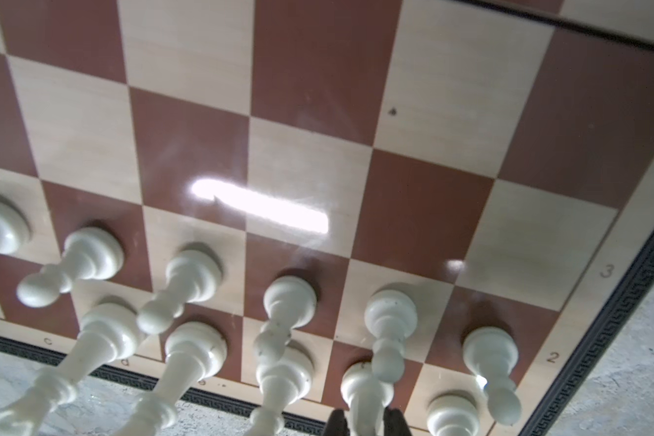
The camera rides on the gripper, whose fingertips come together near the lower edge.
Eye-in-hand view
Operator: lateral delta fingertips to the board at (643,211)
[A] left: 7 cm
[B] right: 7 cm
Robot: [B]
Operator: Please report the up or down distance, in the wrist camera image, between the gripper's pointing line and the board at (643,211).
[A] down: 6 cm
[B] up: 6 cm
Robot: [B]
